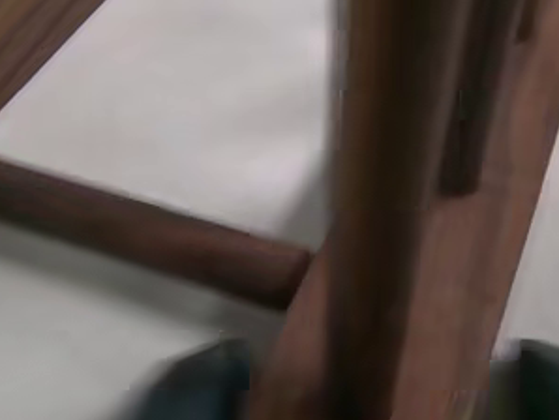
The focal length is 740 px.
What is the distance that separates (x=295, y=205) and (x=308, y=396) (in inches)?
1.76

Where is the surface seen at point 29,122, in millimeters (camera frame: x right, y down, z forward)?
(-47, -16, 145)

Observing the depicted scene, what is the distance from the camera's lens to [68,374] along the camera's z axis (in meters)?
0.102

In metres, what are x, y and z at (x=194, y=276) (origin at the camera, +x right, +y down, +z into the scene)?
(-0.012, 0.010, 0.107)

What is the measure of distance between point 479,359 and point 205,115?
7.4 centimetres

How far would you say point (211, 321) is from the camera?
0.111 meters

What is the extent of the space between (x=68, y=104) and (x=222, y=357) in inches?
3.00

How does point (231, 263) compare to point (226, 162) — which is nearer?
point (231, 263)

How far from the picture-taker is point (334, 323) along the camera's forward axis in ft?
0.246

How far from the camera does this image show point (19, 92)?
6.08 inches

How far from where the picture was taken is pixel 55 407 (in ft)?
0.322

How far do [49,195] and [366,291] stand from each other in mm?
65

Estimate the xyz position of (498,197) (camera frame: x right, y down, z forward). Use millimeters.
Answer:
(33, -2, 113)

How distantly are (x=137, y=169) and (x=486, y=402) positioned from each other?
70 mm

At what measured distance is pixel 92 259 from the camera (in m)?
0.122

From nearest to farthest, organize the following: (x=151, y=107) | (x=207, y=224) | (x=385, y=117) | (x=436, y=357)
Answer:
(x=385, y=117) < (x=436, y=357) < (x=207, y=224) < (x=151, y=107)

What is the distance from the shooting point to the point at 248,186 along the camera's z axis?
126 millimetres

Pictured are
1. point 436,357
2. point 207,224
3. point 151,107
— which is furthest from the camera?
point 151,107

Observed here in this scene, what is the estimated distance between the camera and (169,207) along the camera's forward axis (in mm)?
115

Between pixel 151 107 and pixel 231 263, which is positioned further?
pixel 151 107

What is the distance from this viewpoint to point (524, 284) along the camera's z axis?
0.108 meters

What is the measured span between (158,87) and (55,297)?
52 millimetres

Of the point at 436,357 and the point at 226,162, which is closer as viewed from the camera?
the point at 436,357
